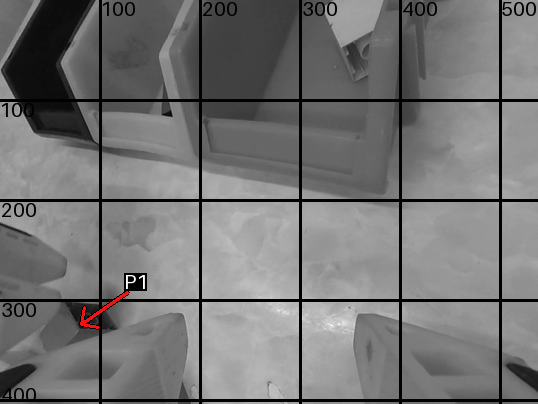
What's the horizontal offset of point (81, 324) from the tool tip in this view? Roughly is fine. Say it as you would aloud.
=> thirteen centimetres left
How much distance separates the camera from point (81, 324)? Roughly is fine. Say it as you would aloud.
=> twenty-two centimetres
